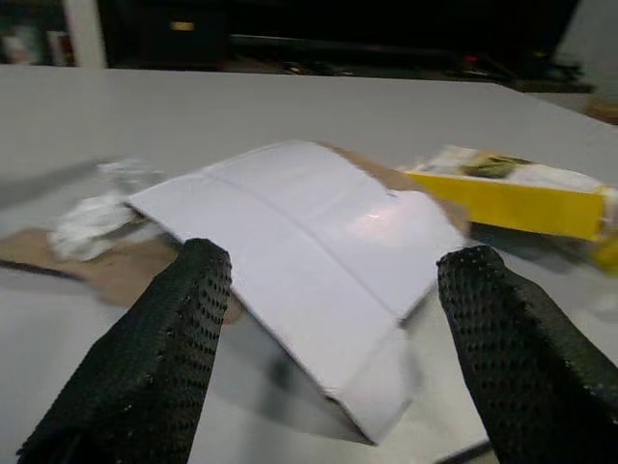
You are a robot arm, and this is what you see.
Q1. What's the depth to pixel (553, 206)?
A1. Around 259 mm.

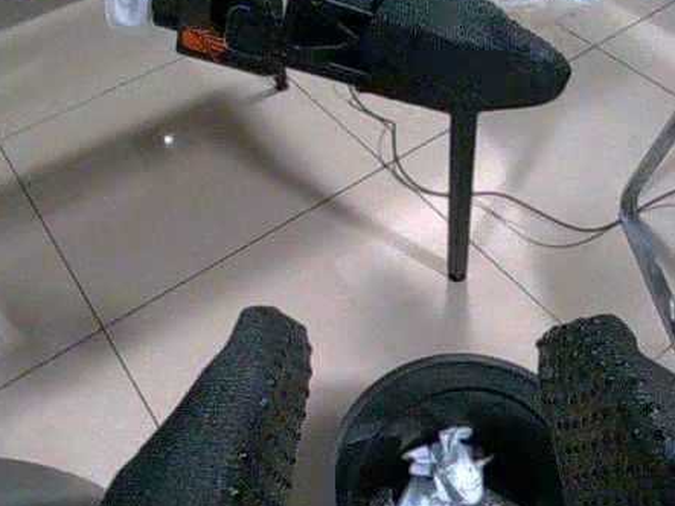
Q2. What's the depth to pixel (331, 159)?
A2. Around 1092 mm.

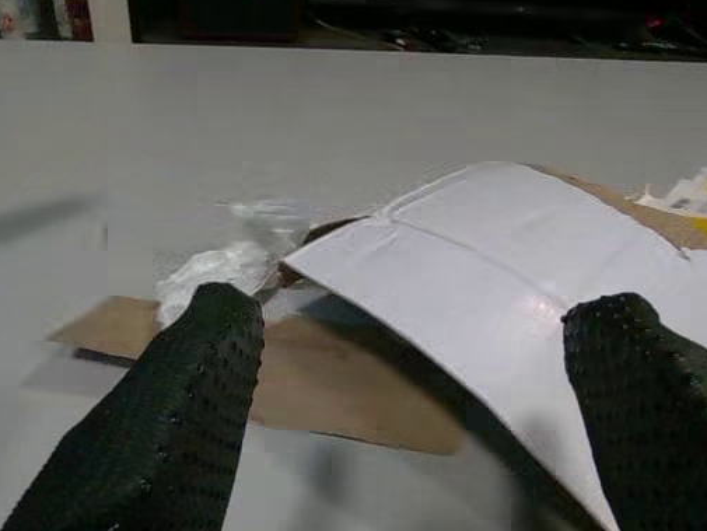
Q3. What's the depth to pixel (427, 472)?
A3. Around 187 mm.

